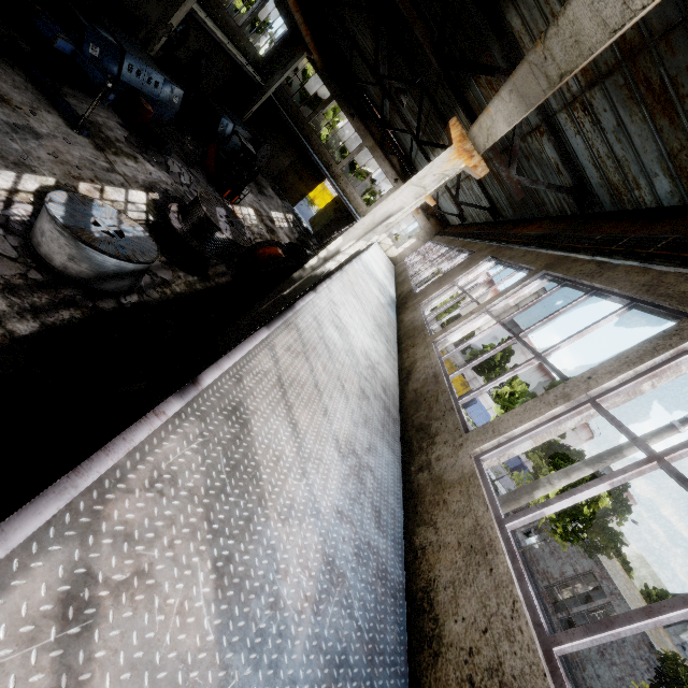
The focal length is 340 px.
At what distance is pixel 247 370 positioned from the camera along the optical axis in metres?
2.89

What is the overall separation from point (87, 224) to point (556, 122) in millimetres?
9719

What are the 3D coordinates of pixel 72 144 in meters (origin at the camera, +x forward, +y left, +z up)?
(9.48, 7.48, 5.50)

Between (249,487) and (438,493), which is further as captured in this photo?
(438,493)

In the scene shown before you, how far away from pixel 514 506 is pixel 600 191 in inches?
293

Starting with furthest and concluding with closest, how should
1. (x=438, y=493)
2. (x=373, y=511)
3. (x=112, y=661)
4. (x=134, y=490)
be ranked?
(x=438, y=493), (x=373, y=511), (x=134, y=490), (x=112, y=661)

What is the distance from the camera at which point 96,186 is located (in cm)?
930

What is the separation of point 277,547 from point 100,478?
110cm

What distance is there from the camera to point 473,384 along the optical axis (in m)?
54.2

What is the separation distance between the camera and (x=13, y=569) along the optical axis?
1141 millimetres

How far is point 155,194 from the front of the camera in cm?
1165

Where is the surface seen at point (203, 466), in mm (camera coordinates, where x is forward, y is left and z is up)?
(1987, 810, -705)

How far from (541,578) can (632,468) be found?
89.3ft

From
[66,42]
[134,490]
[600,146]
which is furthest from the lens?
[66,42]

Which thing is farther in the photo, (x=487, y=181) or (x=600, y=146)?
(x=487, y=181)

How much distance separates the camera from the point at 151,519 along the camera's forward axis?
5.20ft

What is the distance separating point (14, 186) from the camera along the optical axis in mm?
7117

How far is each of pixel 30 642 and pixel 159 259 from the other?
33.5 ft

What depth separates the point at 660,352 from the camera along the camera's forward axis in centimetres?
331

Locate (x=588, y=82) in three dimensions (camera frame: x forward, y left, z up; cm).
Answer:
(573, -407, 436)

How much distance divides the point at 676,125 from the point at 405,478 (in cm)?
608

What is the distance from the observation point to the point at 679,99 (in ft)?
14.8
